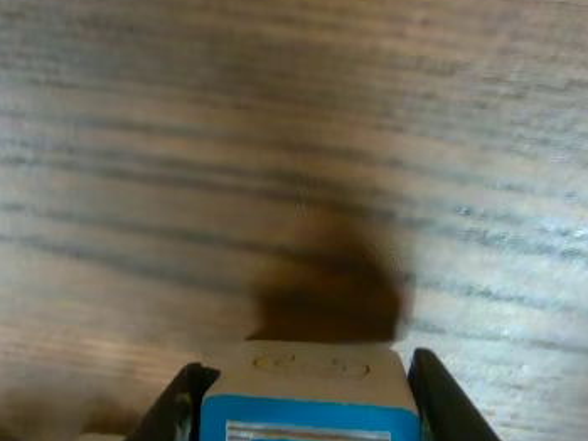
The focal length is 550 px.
> If I drew a straight line from pixel <464, 157> to pixel <37, 217>, how long would it be? (Unit: inches)
2.8
> What depth does the camera see pixel <464, 157> at? (Unit: inches)
3.2
> What is the distance between the camera and pixel <37, 217>? (Unit: inches)
3.7
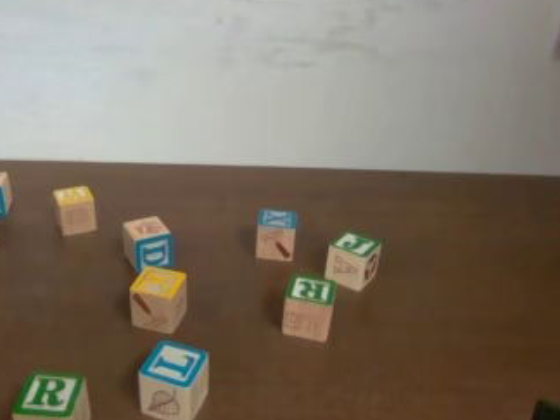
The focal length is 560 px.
> If I drew a straight line from pixel <159, 165> to pixel <99, 18>, how long would it be? (Unit: inches)
6.8
> What depth does the camera see pixel <161, 139> at? (Unit: inches)
25.1
> What is the distance between the camera and pixel <557, 111>? (Unit: inches)
26.3
